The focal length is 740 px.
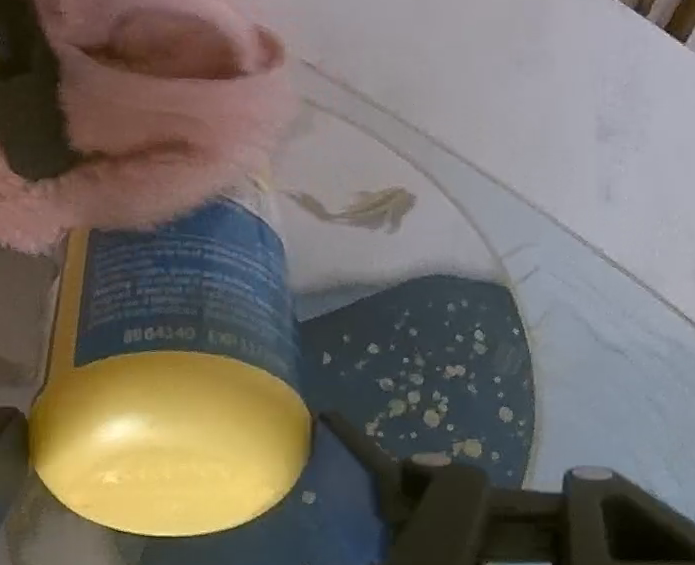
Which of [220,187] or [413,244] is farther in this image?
[413,244]

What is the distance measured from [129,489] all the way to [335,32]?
0.29 metres

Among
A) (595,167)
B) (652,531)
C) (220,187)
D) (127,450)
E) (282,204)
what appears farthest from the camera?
(595,167)

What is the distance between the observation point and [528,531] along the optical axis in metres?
0.10

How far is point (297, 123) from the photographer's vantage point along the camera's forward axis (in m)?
0.31

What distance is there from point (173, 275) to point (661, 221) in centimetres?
28.7

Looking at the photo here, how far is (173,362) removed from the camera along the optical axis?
0.12 metres

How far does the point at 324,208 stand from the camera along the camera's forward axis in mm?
280

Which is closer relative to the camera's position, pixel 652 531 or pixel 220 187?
pixel 652 531

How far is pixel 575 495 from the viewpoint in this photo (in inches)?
3.51

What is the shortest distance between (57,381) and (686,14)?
1.17m

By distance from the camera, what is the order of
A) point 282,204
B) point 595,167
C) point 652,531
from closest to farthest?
point 652,531 → point 282,204 → point 595,167

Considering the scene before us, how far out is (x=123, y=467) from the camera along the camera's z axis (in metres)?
0.12

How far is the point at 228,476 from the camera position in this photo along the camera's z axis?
129mm

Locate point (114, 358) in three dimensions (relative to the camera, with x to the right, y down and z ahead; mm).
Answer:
(-41, 14, 126)

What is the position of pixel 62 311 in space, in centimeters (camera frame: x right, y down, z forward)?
(-5.7, 0.6, 14.2)

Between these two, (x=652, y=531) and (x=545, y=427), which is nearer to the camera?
(x=652, y=531)

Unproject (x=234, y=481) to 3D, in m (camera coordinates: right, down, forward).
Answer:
(-0.020, 0.036, 0.130)

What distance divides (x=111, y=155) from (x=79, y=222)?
0.02 meters

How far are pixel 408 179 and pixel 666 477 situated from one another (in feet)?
0.52

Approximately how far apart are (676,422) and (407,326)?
0.12m

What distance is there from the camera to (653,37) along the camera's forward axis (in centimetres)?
50.4

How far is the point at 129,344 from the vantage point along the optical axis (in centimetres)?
12.8
